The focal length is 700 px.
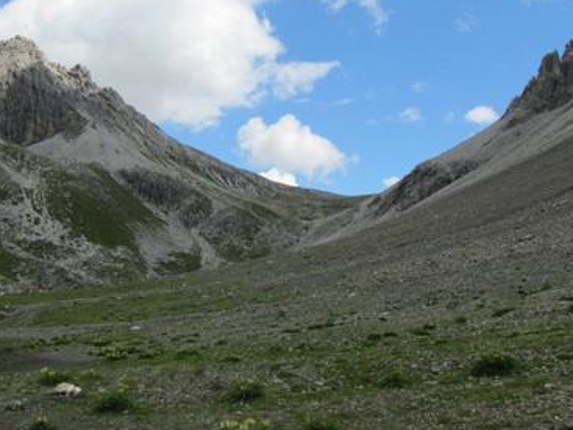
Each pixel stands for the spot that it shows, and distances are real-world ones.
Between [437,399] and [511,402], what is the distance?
2.70 meters

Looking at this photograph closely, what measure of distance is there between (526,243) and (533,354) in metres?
34.6

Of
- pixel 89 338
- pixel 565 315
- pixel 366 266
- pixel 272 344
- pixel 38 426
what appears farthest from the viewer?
pixel 366 266

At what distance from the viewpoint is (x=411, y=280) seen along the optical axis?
192 ft

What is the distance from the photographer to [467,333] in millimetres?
34113

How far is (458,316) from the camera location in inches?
1550

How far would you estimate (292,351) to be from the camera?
36662mm

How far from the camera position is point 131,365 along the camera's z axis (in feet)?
129

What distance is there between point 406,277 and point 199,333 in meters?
19.1

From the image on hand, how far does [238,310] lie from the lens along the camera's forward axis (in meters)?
63.7

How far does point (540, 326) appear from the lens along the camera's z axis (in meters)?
32.5

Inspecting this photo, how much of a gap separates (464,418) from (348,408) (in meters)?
4.62

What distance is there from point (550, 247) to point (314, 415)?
3729cm

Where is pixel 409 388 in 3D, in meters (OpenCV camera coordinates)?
(4.54, 6.37, 26.14)

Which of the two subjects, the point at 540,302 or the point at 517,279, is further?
the point at 517,279

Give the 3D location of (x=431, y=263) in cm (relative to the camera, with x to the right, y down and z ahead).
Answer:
(1309, 434, 6358)

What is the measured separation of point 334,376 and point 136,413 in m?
8.25

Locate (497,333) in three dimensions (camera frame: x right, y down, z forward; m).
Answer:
(9.74, 5.47, 32.77)

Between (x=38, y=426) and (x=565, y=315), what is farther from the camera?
(x=565, y=315)

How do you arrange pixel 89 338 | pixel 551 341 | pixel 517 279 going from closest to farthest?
pixel 551 341 < pixel 517 279 < pixel 89 338

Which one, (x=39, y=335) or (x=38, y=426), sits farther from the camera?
(x=39, y=335)

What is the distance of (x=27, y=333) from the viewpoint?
6719cm

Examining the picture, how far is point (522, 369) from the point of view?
25500mm
